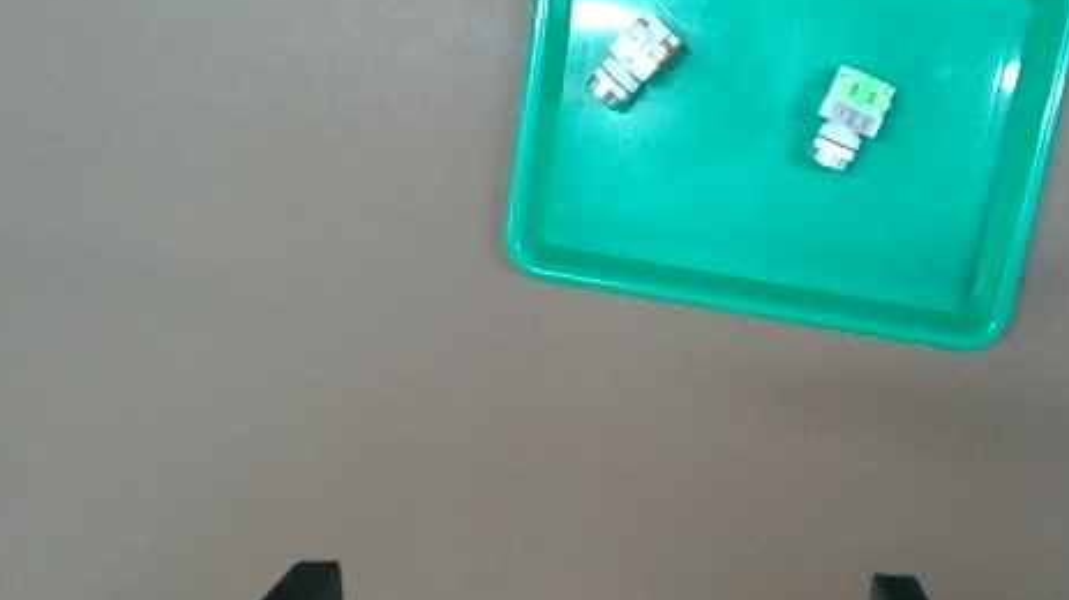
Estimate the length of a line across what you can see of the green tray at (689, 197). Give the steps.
Real size ≈ 33.6 cm
Opposite edges: (527, 75), (1047, 159)
Size in pixels = √((1047 - 527)² + (159 - 75)²) = 527 px
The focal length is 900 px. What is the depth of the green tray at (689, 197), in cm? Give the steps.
Distance from the camera = focal length · real size / size in pixels = 900 · 33.6 / 527 = 57.4 cm
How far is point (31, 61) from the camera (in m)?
0.612
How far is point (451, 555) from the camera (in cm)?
66.8
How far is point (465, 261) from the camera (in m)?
0.624
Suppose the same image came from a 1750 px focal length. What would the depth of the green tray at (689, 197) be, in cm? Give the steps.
Distance from the camera = focal length · real size / size in pixels = 1750 · 33.6 / 527 = 111.6 cm
